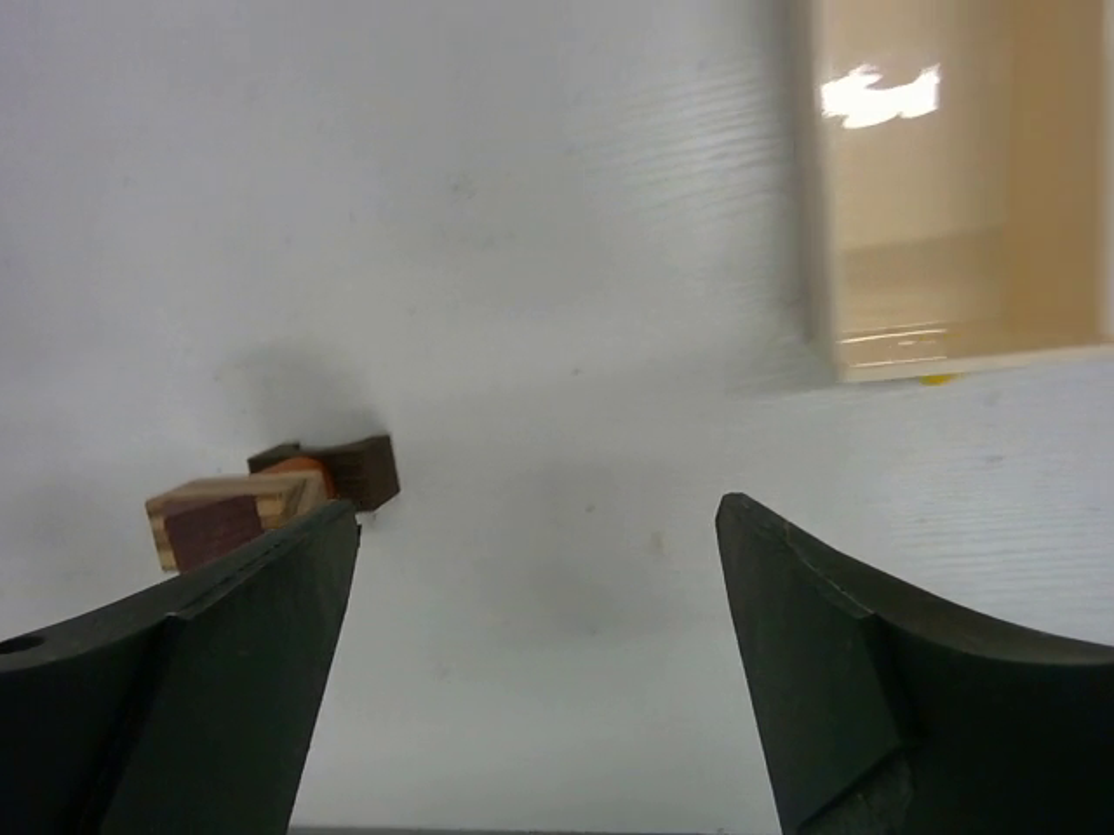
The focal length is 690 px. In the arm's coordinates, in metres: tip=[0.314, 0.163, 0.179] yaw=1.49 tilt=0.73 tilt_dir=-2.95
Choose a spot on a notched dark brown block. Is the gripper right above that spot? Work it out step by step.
Notched dark brown block: pixel (361, 468)
Where the gripper would land: (632, 403)
Error right in the picture ~ -0.114 m
Error up in the picture ~ -0.026 m
Picture right, in the arm's axes = (cos(yaw), sin(yaw)) = (cos(1.49), sin(1.49)) = (0.081, 0.997)
Picture up, in the arm's axes = (-sin(yaw), cos(yaw)) = (-0.997, 0.081)
Move = error right * picture right + error up * picture up = -0.114 * (0.081, 0.997) + (-0.026) * (-0.997, 0.081) = (0.017, -0.116) m
New position = tip + move = (0.314, 0.163) + (0.017, -0.116) = (0.331, 0.047) m
Distance to move = sqrt(0.017**2 + (-0.116)**2) = 0.117 m
Lined up (within 0.02 m)? 0.117 >= 0.02, so no
